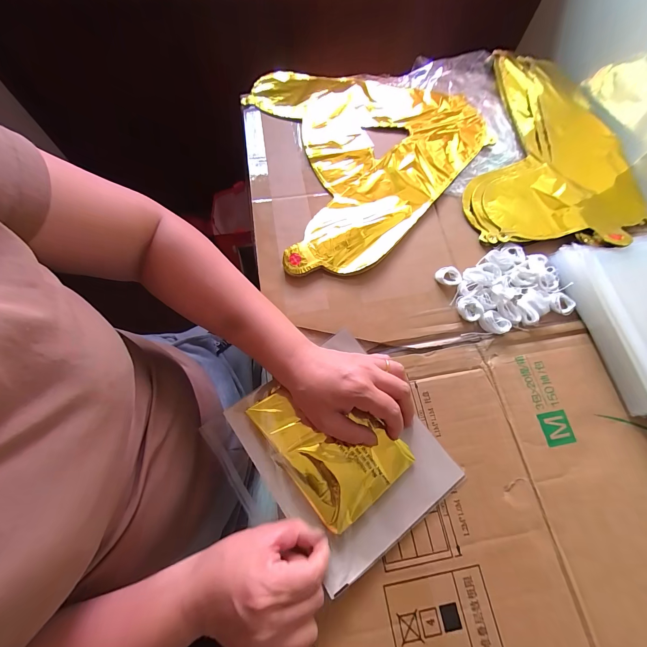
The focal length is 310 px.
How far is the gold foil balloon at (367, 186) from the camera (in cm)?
45.8
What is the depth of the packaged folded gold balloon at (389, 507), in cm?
31.2
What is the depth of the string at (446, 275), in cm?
38.1
